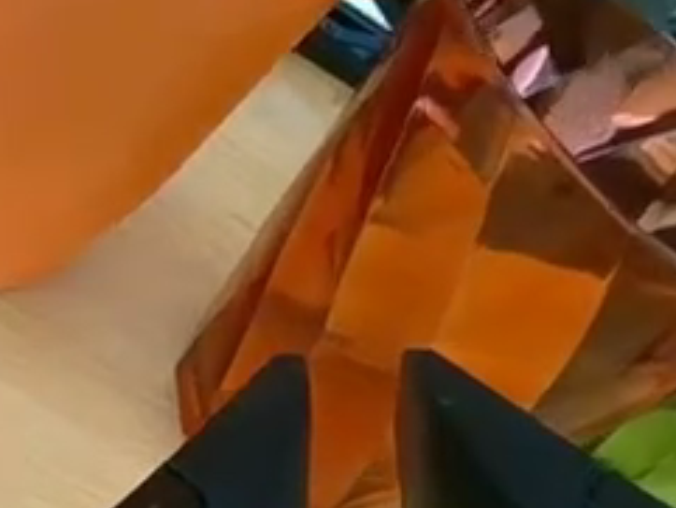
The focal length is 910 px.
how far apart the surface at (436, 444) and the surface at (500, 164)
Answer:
Somewhere around 6.2 cm.
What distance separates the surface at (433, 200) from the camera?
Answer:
14.6 cm from the camera.
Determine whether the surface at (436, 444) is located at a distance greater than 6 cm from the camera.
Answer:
Yes.
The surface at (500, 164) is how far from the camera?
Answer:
13.6 cm or so.
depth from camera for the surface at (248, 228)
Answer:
The surface at (248, 228) sits about 26.3 cm away.
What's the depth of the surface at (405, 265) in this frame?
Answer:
I'd estimate 15.2 cm.
